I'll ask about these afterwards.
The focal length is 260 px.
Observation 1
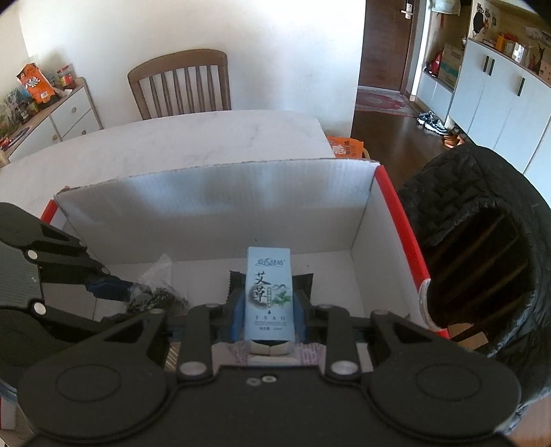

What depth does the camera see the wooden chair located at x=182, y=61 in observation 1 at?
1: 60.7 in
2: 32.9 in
2: 32.9 in
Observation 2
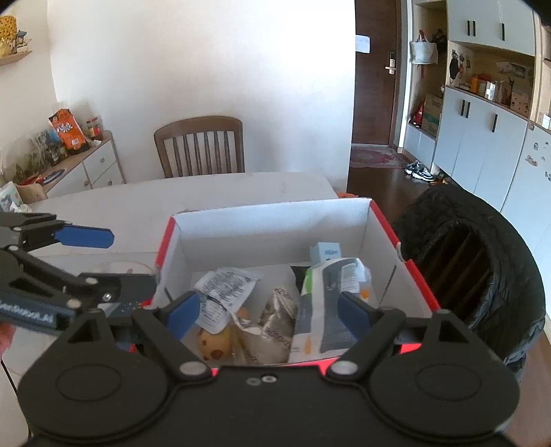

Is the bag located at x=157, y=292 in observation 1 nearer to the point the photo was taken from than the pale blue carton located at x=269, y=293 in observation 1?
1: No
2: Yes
1: No
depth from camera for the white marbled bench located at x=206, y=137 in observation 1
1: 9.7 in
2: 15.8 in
2: 15.8 in
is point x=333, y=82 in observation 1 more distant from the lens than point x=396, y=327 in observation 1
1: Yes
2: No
1: Yes
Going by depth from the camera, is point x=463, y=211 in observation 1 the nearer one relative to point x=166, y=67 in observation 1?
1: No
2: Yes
2: Yes
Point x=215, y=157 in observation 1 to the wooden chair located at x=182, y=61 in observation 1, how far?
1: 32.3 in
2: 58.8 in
1: 32.3 in
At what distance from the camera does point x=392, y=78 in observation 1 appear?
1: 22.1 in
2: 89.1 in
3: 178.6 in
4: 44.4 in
2: 89.1 in
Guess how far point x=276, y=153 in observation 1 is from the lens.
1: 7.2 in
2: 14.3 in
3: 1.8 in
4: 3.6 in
2: 14.3 in
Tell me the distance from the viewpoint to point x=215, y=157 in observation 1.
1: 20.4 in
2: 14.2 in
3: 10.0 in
2: 14.2 in
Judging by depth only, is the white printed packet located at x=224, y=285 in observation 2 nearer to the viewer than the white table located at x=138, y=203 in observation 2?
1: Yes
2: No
1: Yes
